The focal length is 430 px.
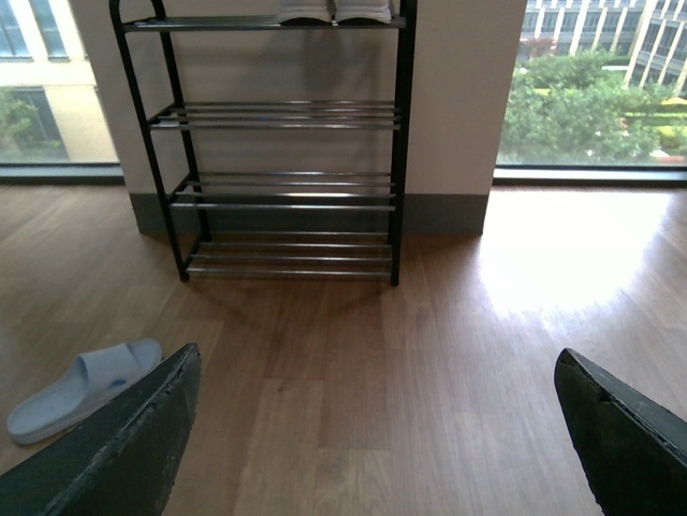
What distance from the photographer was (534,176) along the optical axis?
59.11 inches

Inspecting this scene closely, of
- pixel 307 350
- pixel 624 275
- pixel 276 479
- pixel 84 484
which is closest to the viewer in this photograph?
pixel 84 484

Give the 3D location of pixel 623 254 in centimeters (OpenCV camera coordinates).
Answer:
(72.5, -2.3, 110.0)

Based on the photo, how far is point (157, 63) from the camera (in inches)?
38.67

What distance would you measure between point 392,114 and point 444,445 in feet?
2.434

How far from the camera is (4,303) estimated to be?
923mm

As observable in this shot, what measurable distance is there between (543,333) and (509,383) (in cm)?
16.4

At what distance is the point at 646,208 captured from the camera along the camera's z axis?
1.342m

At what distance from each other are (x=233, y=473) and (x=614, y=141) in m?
1.571

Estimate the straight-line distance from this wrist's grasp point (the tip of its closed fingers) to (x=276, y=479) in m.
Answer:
0.579

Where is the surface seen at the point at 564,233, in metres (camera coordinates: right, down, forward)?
(0.617, -0.082, 1.192)

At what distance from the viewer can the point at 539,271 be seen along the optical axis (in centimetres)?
103.0

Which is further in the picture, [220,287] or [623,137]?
[623,137]

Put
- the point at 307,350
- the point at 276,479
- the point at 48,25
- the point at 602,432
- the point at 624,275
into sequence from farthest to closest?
the point at 48,25
the point at 624,275
the point at 307,350
the point at 276,479
the point at 602,432

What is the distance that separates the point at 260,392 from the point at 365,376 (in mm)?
182

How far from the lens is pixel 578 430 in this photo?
87mm

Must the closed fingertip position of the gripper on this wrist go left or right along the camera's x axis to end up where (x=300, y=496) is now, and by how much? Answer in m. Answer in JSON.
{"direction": "left", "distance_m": 0.067}

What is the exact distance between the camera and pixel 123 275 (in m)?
1.008

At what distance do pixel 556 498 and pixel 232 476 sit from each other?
0.446 metres

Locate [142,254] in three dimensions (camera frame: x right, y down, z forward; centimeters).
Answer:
(-51.9, -2.3, 109.6)

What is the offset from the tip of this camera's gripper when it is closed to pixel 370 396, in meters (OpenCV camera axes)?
(0.037, 0.200, 0.614)

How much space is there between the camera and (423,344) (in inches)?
32.11

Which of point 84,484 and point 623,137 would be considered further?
point 623,137

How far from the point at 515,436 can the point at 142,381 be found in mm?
687

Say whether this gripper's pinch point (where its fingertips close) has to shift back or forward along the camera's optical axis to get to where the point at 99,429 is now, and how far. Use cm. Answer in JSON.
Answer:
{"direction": "back", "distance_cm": 3.2}

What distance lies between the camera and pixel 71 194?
1.434 meters
